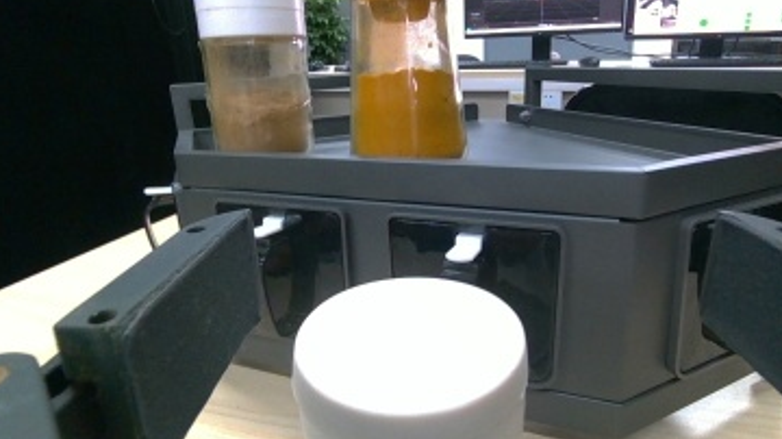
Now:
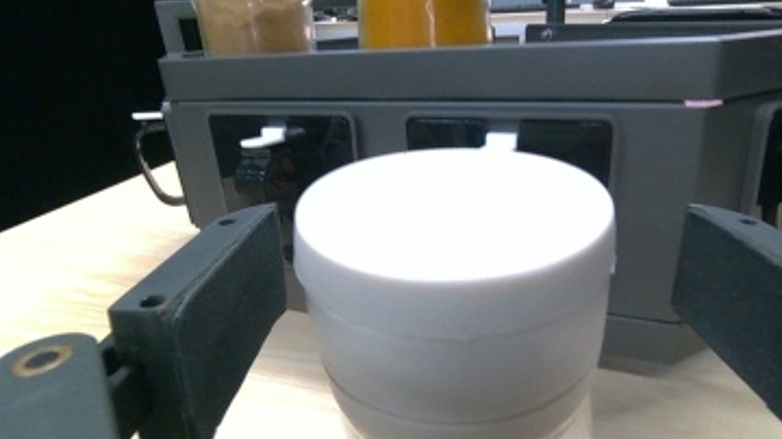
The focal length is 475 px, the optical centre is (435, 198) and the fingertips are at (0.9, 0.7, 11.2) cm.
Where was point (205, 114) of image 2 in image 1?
[213, 201]
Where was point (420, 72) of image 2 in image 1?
[402, 179]
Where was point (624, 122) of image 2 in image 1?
[570, 233]
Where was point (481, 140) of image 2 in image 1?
[451, 240]
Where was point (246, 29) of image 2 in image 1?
[253, 127]
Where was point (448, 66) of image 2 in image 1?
[426, 176]
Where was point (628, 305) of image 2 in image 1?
[579, 384]
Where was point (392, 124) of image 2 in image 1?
[376, 222]
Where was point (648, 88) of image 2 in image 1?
[590, 205]
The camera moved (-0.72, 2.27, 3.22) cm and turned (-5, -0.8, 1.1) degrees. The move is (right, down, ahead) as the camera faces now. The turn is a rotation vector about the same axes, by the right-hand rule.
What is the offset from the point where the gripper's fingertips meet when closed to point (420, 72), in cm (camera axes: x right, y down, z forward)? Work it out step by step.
In image 1: (402, 179)
Lens distortion: small
Without the rotation = (402, 179) rotated by (5, 0.8, -1.1) degrees = (408, 138)
Shift in y = 138 - 72 = 66 px
Pixels from centre = 138 - 198 = -60 px
Depth = (focal length × move down - pixels from centre × move ahead) / shift = (475 × 2.27 - (-60) × 3.22) / 66 = (1078.25 - (-193.2)) / 66 = 1271.45 / 66 = 19.3 cm
Right of the camera = (x - centre x) × depth / focal length = (420 - 435) × 19.3 / 475 = -0.6 cm
Down from the camera = (y - centre y) × depth / focal length = (72 - 198) × 19.3 / 475 = -5.1 cm
Offset = (right, down, depth) - fingertips = (-0.6, -5.1, 19.3) - (0.9, 0.7, 11.2) = (-1.5, -5.8, 8.1) cm
Between the fingers? no
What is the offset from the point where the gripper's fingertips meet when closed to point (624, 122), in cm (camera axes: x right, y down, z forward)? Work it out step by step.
In image 1: (570, 233)
Lens distortion: small
Without the rotation = (570, 233) rotated by (5, 0.8, -1.1) degrees = (577, 189)
Shift in y = 189 - 122 = 67 px
Pixels from centre = 189 - 198 = -9 px
Depth = (focal length × move down - pixels from centre × move ahead) / shift = (475 × 2.27 - (-9) × 3.22) / 67 = (1078.25 - (-28.98)) / 67 = 1107.23 / 67 = 16.5 cm
Right of the camera = (x - centre x) × depth / focal length = (624 - 435) × 16.5 / 475 = 6.6 cm
Down from the camera = (y - centre y) × depth / focal length = (122 - 198) × 16.5 / 475 = -2.6 cm
Offset = (right, down, depth) - fingertips = (6.6, -2.6, 16.5) - (0.9, 0.7, 11.2) = (5.7, -3.3, 5.3) cm
Between the fingers? no
